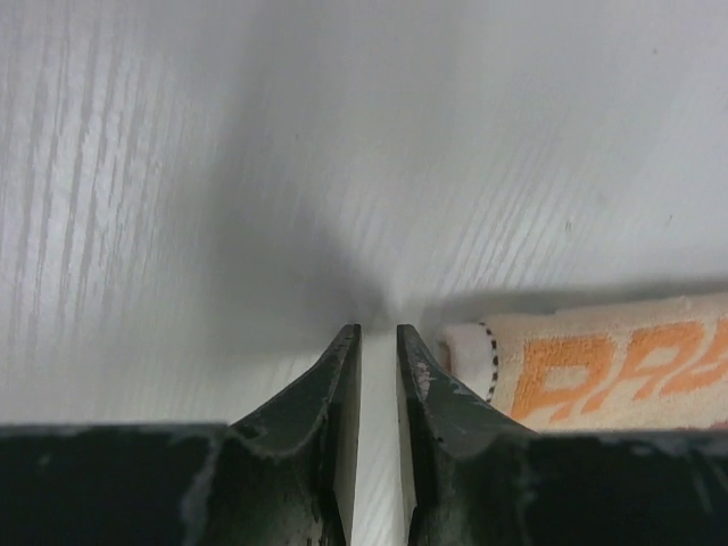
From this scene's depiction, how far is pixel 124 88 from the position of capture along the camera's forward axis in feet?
0.353

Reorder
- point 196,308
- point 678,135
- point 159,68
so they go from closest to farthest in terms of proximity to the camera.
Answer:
point 159,68, point 196,308, point 678,135

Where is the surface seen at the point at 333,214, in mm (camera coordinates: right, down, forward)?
(-9, -16, 131)

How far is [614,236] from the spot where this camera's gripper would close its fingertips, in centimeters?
9.3

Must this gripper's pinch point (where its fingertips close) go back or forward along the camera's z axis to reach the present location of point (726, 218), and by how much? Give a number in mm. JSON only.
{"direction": "forward", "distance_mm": 25}

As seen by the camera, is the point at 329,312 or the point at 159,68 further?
the point at 329,312

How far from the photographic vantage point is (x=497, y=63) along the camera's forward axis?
0.129 m

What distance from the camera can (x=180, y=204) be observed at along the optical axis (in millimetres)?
119

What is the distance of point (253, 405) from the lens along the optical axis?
0.145 m

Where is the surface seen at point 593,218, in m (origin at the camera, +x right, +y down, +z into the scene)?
(0.075, -0.018, 0.157)

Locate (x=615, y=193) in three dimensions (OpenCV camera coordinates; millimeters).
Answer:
(83, -26, 156)

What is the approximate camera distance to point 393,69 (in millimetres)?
123

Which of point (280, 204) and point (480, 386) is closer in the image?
point (280, 204)

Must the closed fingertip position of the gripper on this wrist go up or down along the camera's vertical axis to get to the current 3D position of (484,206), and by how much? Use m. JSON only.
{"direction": "up", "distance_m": 0.040}

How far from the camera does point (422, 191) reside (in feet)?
0.447

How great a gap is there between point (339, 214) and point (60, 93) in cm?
6.9

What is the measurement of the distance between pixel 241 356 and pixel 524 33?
0.120 m

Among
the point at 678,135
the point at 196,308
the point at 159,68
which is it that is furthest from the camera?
the point at 678,135

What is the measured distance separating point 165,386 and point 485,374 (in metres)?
0.094

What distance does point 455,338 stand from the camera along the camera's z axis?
0.482 ft

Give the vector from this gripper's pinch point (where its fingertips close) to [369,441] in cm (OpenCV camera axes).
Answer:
(0.1, 3.7, 1.3)

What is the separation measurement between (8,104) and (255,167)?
2.06 inches

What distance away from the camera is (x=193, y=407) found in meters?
0.139

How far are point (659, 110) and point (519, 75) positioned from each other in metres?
0.054

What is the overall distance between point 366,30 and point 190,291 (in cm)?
8.0

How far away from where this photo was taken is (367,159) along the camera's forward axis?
129 millimetres
